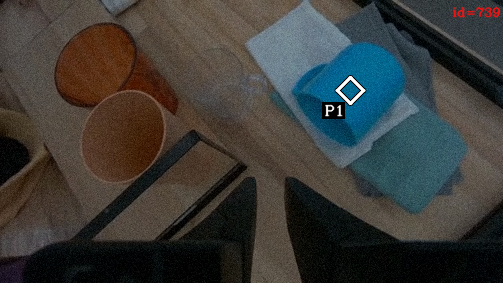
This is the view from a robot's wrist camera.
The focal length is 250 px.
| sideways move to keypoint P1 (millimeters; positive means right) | +88 |
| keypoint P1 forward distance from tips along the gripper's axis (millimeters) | 156 |
